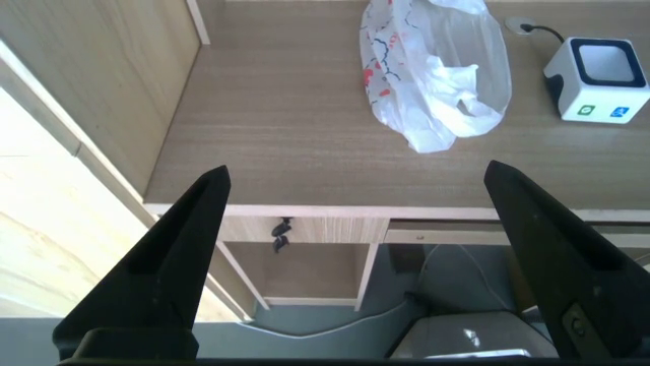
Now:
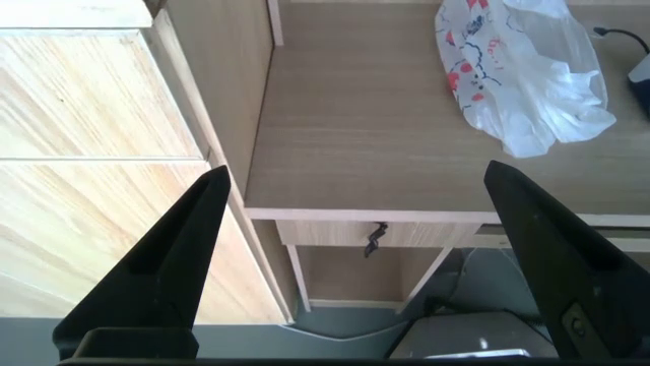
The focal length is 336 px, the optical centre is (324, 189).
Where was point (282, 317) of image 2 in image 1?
[234, 315]
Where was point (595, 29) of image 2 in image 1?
[522, 26]
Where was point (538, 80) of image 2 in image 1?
[422, 75]
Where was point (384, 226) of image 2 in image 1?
[286, 221]
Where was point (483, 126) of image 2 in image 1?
[388, 121]
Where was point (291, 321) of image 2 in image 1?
[249, 319]
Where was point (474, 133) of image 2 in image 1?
[382, 128]
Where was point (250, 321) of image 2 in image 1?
[207, 319]
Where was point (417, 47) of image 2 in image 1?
[344, 44]
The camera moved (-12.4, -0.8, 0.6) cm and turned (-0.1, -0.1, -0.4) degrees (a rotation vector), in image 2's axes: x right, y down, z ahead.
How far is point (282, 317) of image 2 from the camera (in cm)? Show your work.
Match in image 1: (234, 315)
Lens distortion: small
With the camera's turn undone = (234, 315) rotated by (0.1, 0.1, 0.4) degrees = (234, 314)
Parallax in x = 234 − 282 = -48 px
Pixels from centre = 234 − 324 = -90 px
Depth = (focal length × move right − pixels from centre × move ahead) ÷ parallax = (336 × (-12.4) − (-90) × 0.6) ÷ (-48) = (-4166.4 − (-54)) ÷ (-48) = -4112.4 ÷ (-48) = 85.7 cm
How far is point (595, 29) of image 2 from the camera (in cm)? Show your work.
Match in image 1: (522, 26)
Lens distortion: small
With the camera's turn undone = (522, 26) rotated by (0.1, 0.1, 0.4) degrees = (524, 26)
Parallax in x = 524 − 595 = -71 px
Pixels from centre = 524 − 324 = 200 px
Depth = (focal length × move right − pixels from centre × move ahead) ÷ parallax = (336 × (-12.4) − 200 × 0.6) ÷ (-71) = (-4166.4 − 120) ÷ (-71) = -4286.4 ÷ (-71) = 60.4 cm
